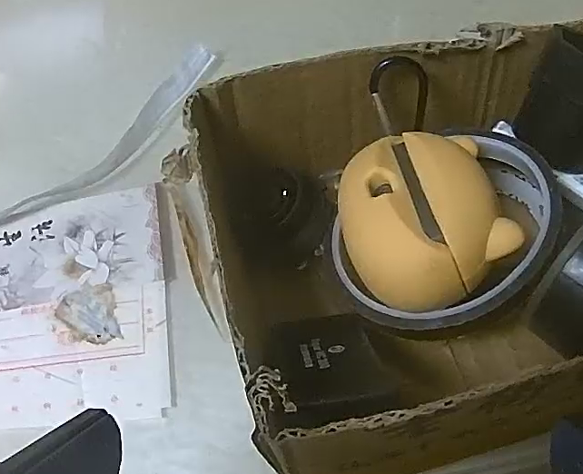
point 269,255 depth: 25.9 centimetres
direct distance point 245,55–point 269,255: 13.9 centimetres
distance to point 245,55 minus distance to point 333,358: 14.5 centimetres
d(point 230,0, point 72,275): 19.0 centimetres
